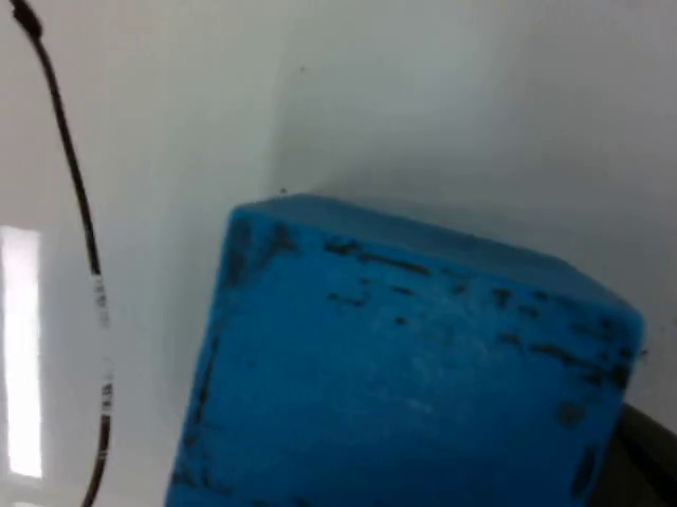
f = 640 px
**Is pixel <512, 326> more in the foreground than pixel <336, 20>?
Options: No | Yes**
Yes

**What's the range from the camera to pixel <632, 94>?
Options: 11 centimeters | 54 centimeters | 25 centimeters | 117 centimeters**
11 centimeters

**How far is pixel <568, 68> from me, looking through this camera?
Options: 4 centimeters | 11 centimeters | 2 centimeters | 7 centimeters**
11 centimeters

